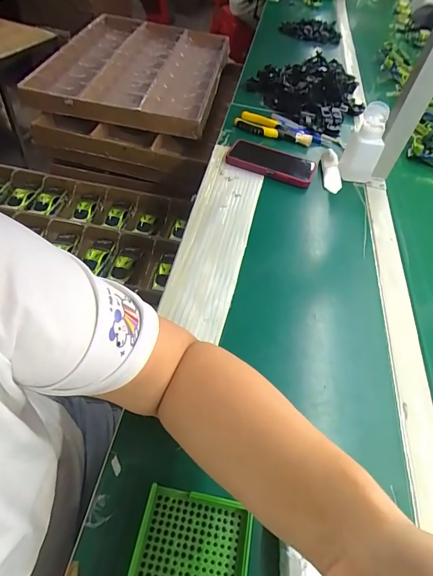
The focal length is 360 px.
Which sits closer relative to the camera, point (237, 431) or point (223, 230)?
point (237, 431)

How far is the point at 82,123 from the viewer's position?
2.870 ft

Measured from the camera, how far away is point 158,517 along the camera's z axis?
309mm

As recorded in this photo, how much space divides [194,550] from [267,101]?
0.88m

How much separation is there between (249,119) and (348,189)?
10.59 inches

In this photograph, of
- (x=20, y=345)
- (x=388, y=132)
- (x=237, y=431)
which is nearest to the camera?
(x=20, y=345)

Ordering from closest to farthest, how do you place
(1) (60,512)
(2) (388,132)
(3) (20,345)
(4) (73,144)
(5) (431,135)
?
(3) (20,345)
(1) (60,512)
(2) (388,132)
(5) (431,135)
(4) (73,144)

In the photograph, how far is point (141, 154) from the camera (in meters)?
0.85

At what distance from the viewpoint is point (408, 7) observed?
4.744 feet

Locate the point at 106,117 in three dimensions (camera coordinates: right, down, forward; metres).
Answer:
(-0.258, -0.401, 0.842)

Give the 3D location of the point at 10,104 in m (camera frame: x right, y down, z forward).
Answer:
(-0.838, -0.750, 1.466)

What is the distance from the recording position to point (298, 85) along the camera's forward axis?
0.84 meters

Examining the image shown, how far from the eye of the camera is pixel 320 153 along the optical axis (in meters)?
0.73

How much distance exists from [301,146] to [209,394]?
0.63 meters

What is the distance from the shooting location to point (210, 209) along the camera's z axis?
585 millimetres

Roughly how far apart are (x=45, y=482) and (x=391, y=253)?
583 millimetres

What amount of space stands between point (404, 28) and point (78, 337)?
67.47 inches

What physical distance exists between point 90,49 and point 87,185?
1.356 feet

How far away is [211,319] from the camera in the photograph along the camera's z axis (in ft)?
1.49

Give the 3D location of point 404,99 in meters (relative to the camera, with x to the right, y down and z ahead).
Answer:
(0.311, -0.311, 0.593)

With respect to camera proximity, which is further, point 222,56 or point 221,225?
point 222,56

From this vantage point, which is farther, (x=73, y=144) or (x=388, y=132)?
(x=73, y=144)

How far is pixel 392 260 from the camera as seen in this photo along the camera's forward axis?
609 millimetres
